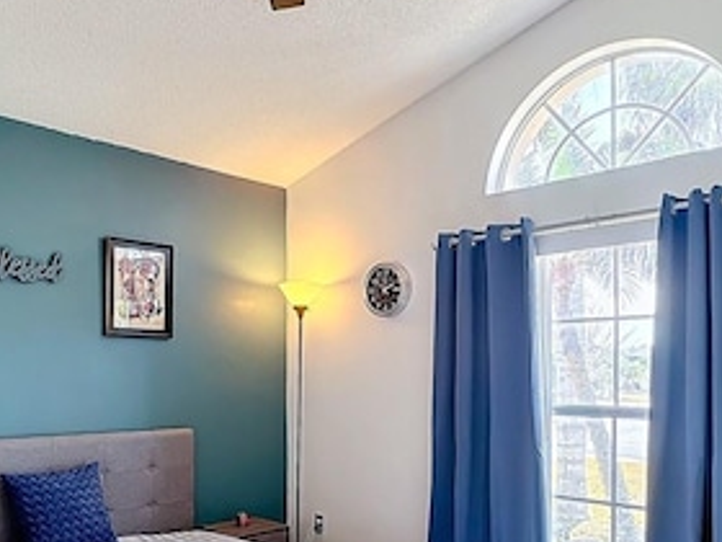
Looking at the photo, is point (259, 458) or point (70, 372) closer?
point (70, 372)

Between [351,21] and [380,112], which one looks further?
[380,112]

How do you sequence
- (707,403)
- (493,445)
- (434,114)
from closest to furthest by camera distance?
1. (707,403)
2. (493,445)
3. (434,114)

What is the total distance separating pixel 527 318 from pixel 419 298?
673 millimetres

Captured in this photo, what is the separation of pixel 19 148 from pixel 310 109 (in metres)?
1.46

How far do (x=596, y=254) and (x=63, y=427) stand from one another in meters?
2.63

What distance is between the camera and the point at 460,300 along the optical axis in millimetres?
3435

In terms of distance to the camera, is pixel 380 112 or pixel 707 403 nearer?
pixel 707 403

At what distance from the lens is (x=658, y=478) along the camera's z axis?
2.81 m

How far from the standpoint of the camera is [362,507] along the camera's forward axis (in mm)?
3817

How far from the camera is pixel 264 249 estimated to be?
428 cm

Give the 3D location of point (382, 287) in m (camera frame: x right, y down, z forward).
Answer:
(0.09, 0.12, 3.86)

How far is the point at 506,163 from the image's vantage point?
3605 mm

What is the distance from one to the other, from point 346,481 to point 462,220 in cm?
161

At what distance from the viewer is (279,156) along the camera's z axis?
13.4 feet

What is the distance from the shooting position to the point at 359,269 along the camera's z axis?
401 cm

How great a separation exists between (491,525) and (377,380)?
3.30 ft

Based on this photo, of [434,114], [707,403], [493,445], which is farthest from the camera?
[434,114]

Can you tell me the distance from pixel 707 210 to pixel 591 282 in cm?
57

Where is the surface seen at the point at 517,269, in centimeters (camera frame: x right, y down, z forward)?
(69, 2, 330)

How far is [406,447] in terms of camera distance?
12.1 feet

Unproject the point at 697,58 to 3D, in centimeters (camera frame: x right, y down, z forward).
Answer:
(132, -82, 315)

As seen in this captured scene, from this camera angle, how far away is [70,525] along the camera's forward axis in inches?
107
